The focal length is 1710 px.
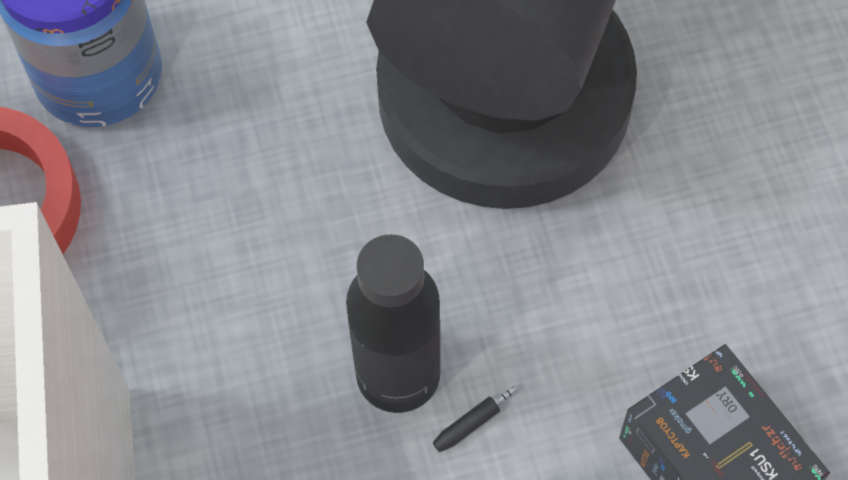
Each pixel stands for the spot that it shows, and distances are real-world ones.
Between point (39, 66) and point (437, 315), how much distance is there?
25.8 cm

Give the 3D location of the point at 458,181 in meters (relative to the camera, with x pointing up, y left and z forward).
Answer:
(0.031, -0.018, 0.898)

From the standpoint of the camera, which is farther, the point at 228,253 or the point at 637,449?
the point at 228,253

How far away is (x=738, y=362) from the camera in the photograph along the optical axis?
0.833 meters

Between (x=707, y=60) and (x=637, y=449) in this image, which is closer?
(x=637, y=449)

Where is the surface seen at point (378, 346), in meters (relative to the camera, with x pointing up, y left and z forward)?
(-0.049, 0.021, 0.790)

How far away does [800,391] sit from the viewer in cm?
87.6

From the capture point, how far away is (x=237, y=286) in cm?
90.4

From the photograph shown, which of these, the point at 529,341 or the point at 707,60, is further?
the point at 707,60

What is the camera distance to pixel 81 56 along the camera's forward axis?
87.1 cm

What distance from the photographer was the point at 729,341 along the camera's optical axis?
88.7cm

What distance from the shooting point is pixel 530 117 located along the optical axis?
2.738ft

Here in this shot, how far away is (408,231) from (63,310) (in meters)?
0.251

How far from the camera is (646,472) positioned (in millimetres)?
855

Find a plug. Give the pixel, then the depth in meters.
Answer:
(470, 421), 0.861 meters

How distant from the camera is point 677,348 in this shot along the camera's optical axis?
0.886 meters

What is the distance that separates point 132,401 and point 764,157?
0.363 metres

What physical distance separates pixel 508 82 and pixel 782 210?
7.67 inches
